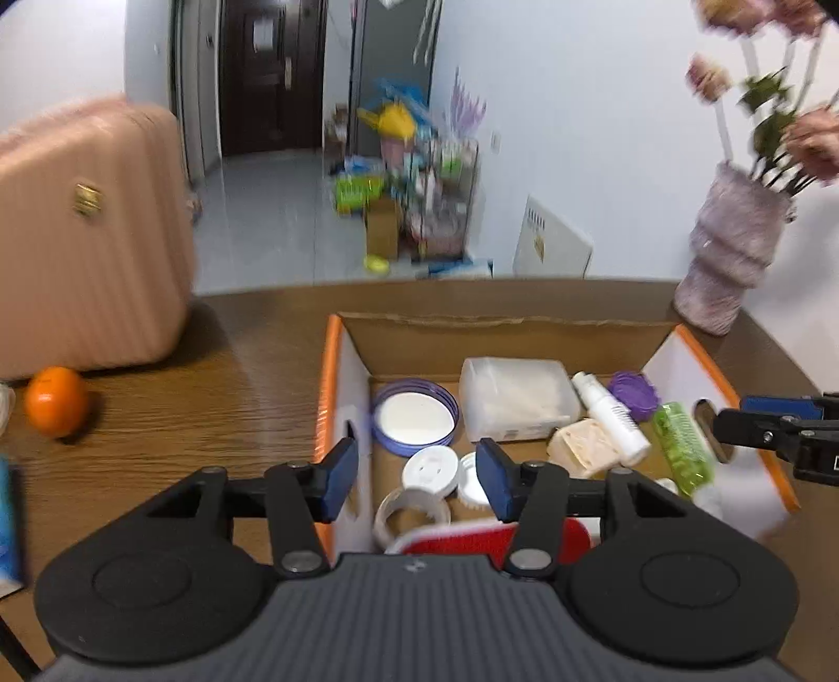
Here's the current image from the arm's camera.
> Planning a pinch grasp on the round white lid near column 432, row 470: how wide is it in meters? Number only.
0.036
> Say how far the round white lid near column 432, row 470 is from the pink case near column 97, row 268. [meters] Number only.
0.307
